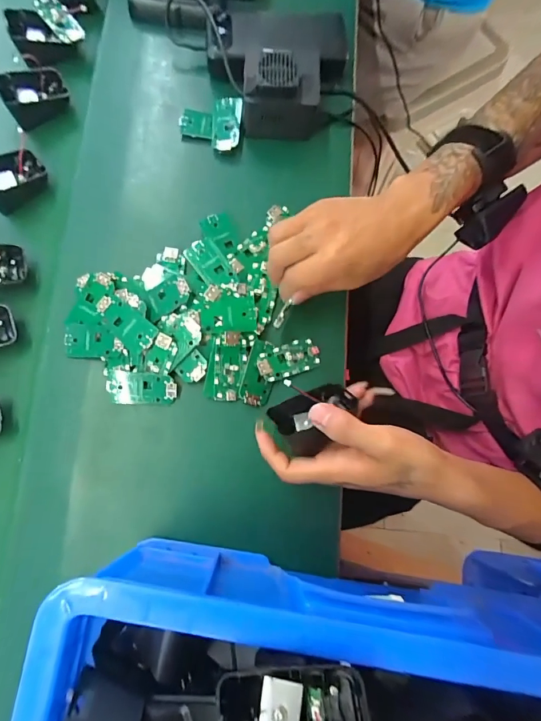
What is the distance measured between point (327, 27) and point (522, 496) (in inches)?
20.89

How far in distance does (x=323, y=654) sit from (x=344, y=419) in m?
0.142

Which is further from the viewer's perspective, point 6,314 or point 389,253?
point 6,314

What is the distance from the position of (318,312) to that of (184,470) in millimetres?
209

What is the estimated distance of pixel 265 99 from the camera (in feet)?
1.306

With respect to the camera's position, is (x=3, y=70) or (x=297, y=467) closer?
(x=297, y=467)

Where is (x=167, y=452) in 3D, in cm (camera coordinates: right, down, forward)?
(-10.2, 9.2, 36.1)

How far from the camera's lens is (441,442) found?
1.569 feet

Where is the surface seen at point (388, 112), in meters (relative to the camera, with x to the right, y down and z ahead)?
(0.216, -0.455, 0.750)

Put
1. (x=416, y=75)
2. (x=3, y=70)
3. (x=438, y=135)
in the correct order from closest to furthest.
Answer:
(x=3, y=70) < (x=416, y=75) < (x=438, y=135)

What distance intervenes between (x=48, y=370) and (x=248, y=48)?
0.407 m

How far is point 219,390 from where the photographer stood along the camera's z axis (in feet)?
1.181

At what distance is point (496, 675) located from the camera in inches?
7.61

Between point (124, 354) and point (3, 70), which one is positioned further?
point (3, 70)

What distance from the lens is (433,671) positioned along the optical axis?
0.628 ft

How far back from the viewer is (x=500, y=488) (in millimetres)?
301

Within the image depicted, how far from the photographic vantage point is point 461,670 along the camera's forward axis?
19.3 centimetres

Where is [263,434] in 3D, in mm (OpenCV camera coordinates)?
(-7, 65, 317)

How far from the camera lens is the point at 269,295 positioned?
39.0 cm

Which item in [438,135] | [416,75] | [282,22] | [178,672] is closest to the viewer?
[178,672]

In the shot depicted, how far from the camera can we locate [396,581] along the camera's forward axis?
2.135 ft

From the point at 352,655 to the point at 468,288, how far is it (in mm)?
423

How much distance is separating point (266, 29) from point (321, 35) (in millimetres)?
64
